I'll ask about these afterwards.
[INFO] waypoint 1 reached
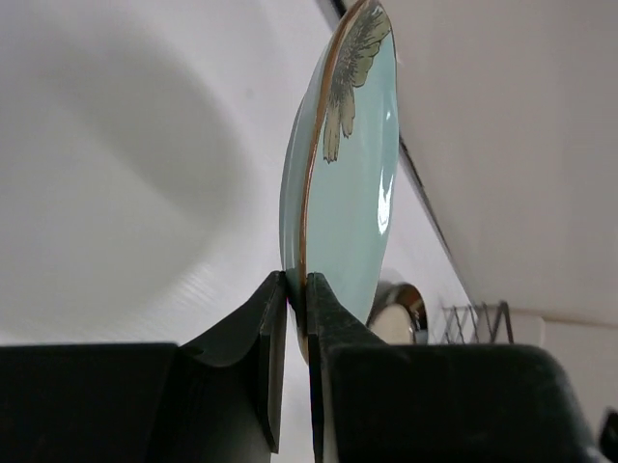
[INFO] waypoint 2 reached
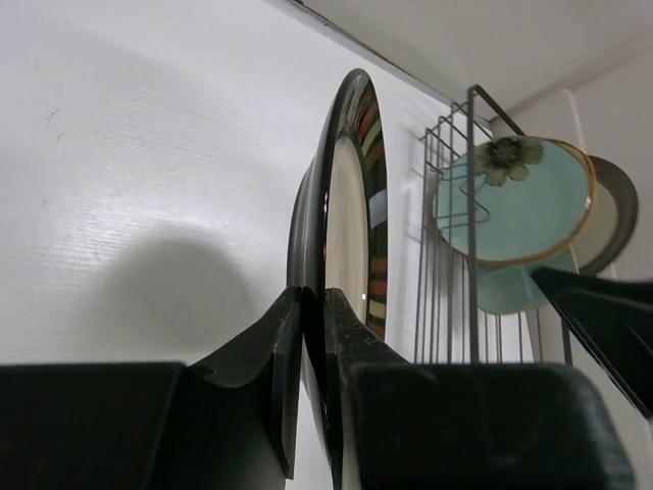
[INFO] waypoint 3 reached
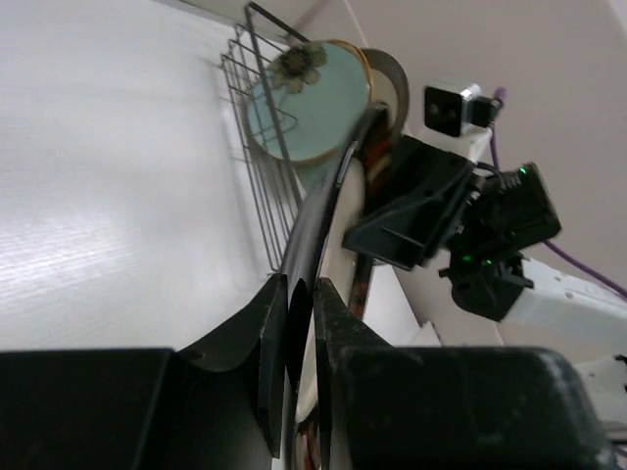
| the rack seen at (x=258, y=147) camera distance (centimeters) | 61.4 |
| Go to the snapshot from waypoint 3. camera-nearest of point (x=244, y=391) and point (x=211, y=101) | point (x=244, y=391) |
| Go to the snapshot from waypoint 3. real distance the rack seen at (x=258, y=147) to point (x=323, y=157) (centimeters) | 11.5 |
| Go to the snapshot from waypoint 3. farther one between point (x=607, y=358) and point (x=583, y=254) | point (x=583, y=254) |
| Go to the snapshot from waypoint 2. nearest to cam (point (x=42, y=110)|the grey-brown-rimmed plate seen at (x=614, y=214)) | point (x=42, y=110) |
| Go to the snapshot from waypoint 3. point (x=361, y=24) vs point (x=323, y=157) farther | point (x=361, y=24) |
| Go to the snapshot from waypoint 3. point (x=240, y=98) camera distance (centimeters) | 62.9 |
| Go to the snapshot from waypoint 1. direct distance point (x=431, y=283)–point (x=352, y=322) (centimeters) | 63.9 |
